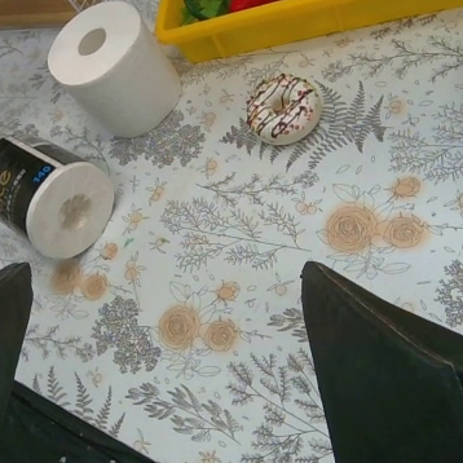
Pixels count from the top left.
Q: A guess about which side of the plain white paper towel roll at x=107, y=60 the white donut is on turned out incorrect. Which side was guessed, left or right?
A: left
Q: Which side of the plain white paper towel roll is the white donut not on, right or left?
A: left
